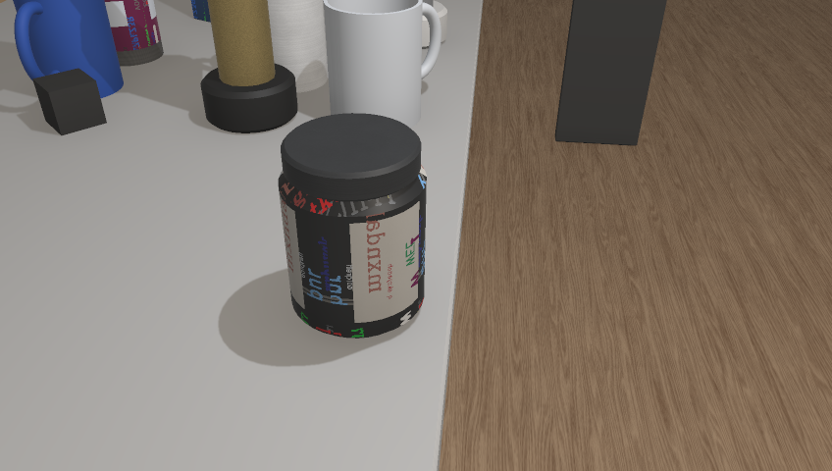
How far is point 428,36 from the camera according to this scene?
722 millimetres

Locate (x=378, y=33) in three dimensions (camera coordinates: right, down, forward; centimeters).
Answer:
(-2.8, -14.9, 51.7)

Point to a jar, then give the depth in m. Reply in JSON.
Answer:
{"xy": [354, 223], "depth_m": 0.318}

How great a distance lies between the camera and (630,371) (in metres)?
1.192

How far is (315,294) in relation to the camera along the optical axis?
1.140 feet

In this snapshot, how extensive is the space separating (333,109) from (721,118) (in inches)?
69.91

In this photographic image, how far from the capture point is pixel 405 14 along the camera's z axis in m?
0.518

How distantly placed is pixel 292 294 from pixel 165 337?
69 millimetres

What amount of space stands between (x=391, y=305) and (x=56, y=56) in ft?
1.360

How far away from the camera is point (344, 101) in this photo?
1.818 feet

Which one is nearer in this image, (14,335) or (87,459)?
(87,459)

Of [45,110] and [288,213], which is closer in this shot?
[288,213]

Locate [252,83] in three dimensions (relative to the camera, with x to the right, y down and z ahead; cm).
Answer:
(-12.9, -12.0, 55.4)

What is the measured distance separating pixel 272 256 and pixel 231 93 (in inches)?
7.11

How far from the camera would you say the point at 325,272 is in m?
0.336

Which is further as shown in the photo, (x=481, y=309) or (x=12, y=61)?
(x=481, y=309)

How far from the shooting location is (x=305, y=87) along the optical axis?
2.077 feet

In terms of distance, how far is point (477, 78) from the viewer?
2.281m
